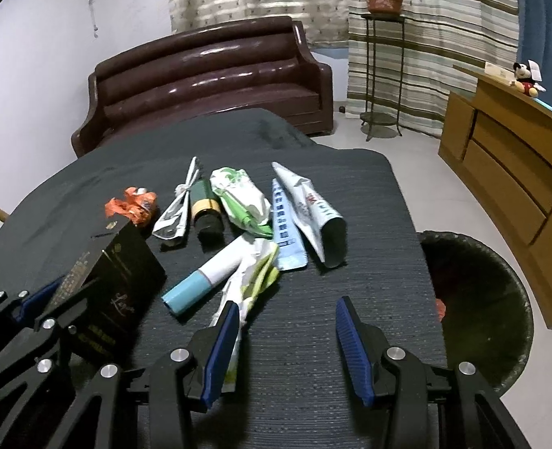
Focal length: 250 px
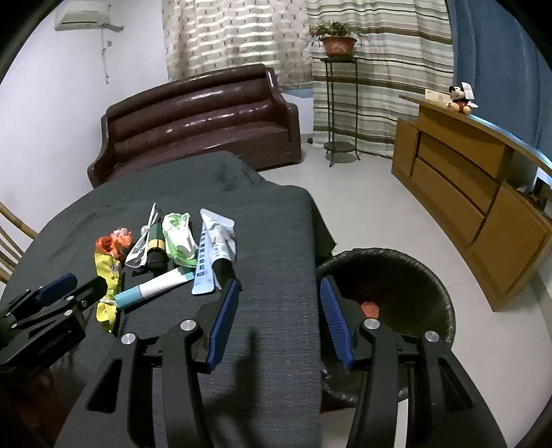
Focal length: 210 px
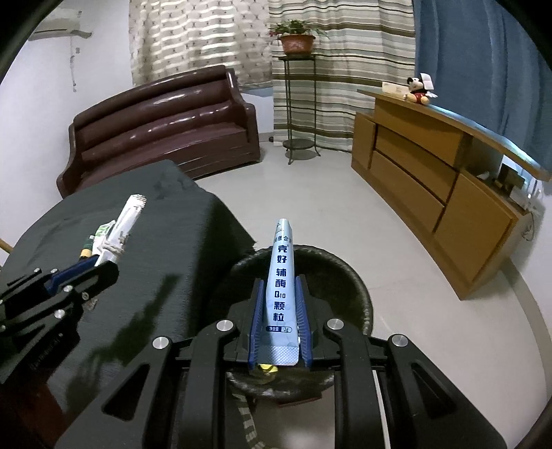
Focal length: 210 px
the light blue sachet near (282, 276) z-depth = 11.2 centimeters
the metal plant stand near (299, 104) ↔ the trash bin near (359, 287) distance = 188.8 centimeters
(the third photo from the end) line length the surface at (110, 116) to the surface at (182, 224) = 207.1 centimeters
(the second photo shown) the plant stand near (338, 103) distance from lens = 160.7 centimeters
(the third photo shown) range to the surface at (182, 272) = 19.1 centimeters
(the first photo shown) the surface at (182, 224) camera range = 18.9 centimeters
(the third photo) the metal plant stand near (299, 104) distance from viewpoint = 168.1 centimeters
